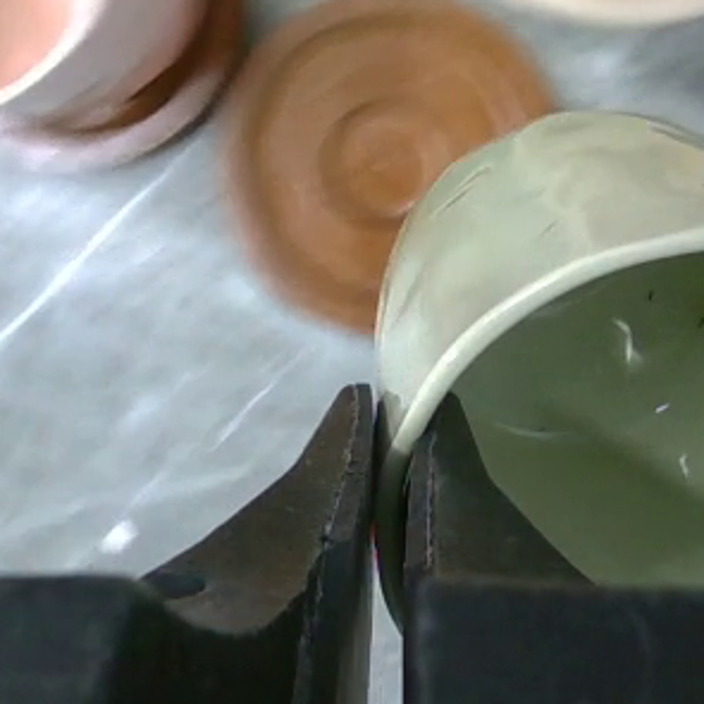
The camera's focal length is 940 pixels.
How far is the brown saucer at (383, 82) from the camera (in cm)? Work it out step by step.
Real size ≈ 10.4 cm
Edges: (256, 257), (465, 4)
Size in the image = √((465 − 256)² + (257 − 4)²) = 328 px
Depth = focal length × real size ÷ size in the image = 940 × 10.4 ÷ 328 = 29.8 cm
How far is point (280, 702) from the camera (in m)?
0.052
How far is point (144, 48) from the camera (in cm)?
25.1
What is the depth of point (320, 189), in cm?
30.2
